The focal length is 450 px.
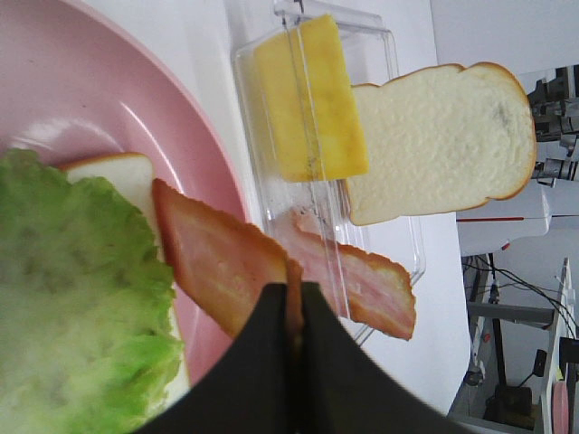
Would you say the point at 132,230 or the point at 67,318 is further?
the point at 132,230

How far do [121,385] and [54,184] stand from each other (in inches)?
2.97

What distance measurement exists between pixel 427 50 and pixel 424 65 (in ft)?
0.080

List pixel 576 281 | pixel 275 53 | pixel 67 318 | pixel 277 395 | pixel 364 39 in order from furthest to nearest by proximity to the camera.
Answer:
1. pixel 576 281
2. pixel 364 39
3. pixel 275 53
4. pixel 67 318
5. pixel 277 395

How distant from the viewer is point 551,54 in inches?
21.03

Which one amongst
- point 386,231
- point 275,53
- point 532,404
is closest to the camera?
point 275,53

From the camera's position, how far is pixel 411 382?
0.458 meters

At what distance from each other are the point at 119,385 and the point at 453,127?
256mm

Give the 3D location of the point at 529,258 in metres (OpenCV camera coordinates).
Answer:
(1.560, 0.393, 2.909)

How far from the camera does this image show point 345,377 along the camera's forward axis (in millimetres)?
74

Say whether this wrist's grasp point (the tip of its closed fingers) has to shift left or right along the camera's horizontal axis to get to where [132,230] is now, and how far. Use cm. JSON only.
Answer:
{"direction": "left", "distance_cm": 5.8}

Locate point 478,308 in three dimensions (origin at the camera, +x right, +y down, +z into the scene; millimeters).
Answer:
(1241, 728, 2938)

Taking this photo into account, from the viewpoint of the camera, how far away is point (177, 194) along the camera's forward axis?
0.172 meters

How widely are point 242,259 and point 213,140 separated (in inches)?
2.76

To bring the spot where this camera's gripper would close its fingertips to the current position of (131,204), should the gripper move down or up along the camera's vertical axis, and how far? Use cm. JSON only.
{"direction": "up", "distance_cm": 2.9}

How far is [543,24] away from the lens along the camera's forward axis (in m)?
0.529

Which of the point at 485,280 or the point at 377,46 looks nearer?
the point at 377,46

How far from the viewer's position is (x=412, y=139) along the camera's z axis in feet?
1.048

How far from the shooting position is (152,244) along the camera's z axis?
0.172 m

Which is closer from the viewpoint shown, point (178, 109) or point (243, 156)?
point (178, 109)

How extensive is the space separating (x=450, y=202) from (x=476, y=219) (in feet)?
4.930

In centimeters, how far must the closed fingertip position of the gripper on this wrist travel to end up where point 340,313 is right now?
14.1

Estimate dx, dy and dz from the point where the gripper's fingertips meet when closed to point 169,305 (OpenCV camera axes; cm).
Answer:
(-4.7, 1.1, 5.6)

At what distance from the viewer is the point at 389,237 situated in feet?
1.243

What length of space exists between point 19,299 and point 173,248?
2.08 inches

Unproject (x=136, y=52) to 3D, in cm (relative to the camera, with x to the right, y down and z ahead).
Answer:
(-5.8, -5.5, 17.1)

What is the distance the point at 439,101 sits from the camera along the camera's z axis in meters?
0.309
